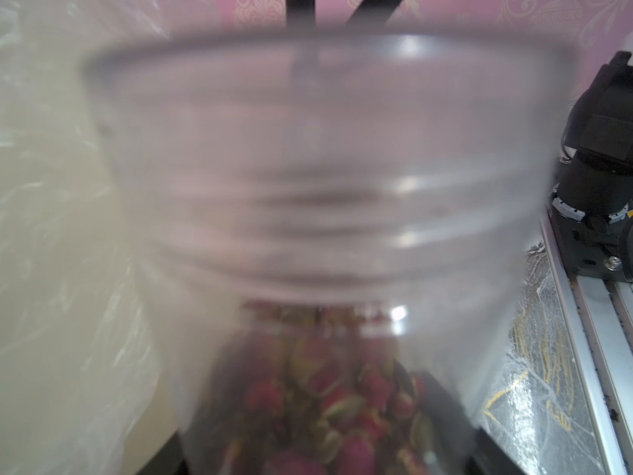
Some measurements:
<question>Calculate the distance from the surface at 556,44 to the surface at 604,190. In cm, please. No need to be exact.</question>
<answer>About 36 centimetres apart.</answer>
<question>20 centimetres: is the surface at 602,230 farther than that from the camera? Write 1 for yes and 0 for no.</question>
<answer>1</answer>
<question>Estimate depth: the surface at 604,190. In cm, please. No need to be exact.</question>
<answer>Roughly 26 centimetres.</answer>
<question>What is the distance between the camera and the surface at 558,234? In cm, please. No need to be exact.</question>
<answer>Close to 29 centimetres.</answer>
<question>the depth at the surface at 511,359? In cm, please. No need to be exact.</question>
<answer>I'd say 22 centimetres.</answer>
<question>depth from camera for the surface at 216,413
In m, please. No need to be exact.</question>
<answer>Close to 0.07 metres.</answer>
